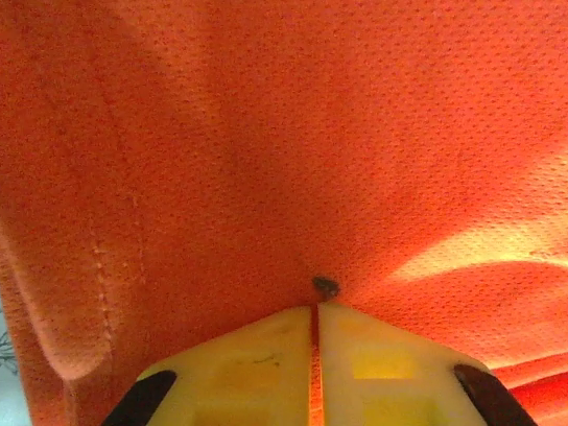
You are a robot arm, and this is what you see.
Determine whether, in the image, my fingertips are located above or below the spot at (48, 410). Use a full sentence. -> The fingertips appear above the spot at (48, 410) in the image.
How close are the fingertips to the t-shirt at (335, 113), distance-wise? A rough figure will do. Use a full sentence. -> The gap from the gripper tips to the t-shirt at (335, 113) is around 2 inches.
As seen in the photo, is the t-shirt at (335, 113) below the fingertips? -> No.
